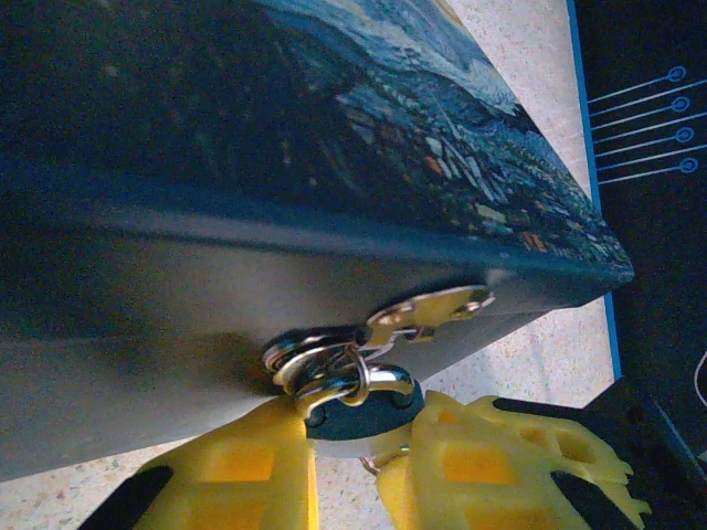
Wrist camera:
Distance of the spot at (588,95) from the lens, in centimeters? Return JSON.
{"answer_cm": 57.8}
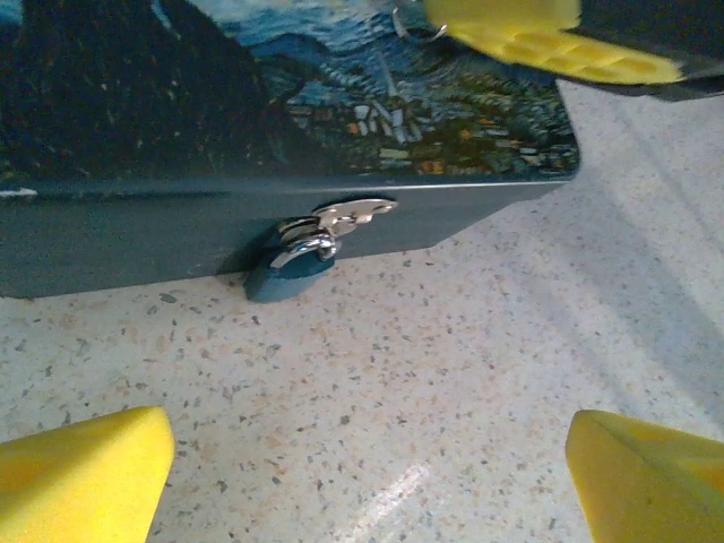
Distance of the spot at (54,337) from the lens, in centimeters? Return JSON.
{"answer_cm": 12.5}
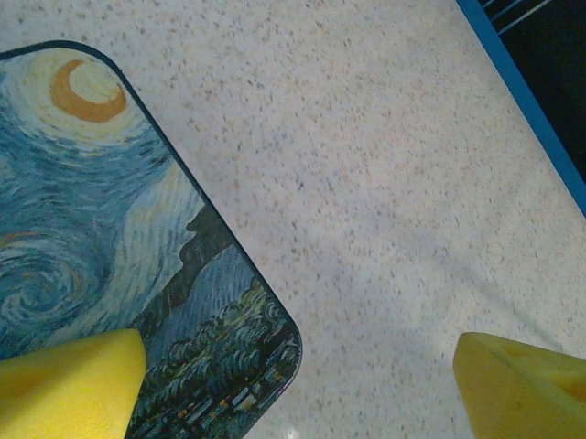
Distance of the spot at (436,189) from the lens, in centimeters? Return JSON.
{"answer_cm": 29.6}
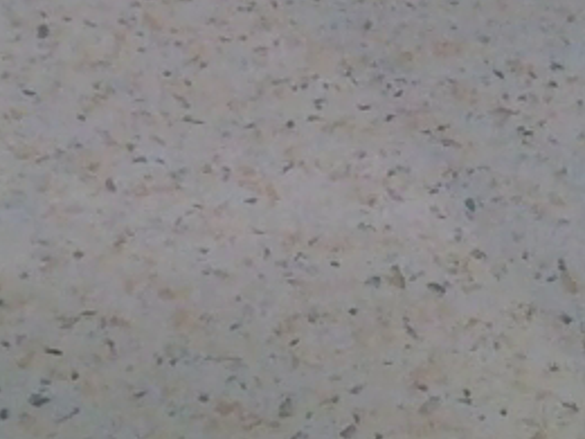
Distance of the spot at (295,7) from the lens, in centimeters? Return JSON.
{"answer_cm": 25.8}
